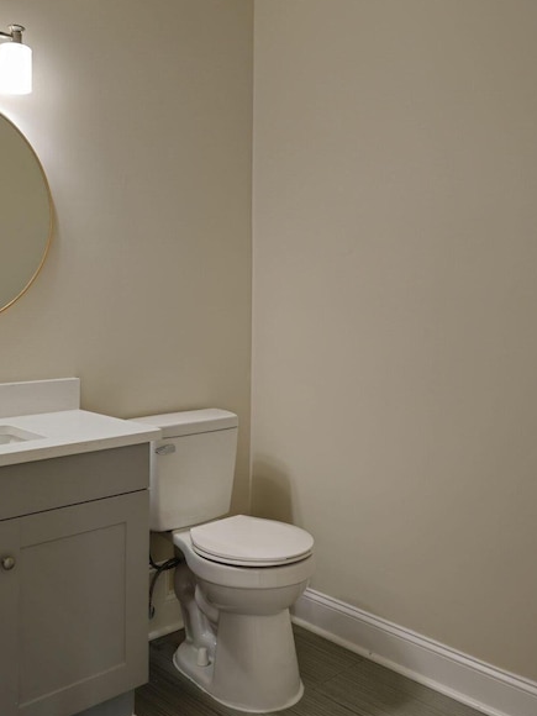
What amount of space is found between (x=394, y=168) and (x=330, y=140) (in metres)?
0.33

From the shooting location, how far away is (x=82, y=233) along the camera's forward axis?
242cm

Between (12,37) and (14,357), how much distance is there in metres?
1.00

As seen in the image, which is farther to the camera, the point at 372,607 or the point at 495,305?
the point at 372,607

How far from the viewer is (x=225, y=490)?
2697 mm

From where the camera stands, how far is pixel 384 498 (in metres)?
2.61

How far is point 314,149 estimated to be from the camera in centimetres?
275

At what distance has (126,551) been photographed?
82.0 inches

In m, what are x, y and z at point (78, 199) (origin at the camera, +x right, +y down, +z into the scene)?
(-0.65, -0.54, 2.40)

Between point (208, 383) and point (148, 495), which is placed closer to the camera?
point (148, 495)

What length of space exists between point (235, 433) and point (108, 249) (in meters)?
0.82

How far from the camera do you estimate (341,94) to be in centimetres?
264

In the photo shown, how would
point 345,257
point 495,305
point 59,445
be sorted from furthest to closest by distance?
1. point 345,257
2. point 495,305
3. point 59,445

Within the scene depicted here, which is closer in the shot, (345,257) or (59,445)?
(59,445)

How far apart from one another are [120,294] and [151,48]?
918mm

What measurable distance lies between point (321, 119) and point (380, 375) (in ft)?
3.29

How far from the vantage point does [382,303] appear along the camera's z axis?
257cm

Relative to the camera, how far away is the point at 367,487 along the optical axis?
2.67 m

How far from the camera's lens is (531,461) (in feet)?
7.24

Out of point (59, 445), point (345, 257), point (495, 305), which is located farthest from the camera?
point (345, 257)

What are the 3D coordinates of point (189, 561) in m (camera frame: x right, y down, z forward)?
(-0.26, 0.65, 2.37)

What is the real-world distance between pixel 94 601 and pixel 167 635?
854 millimetres

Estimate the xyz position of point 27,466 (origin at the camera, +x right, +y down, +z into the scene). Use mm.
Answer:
(-613, 273, 1838)
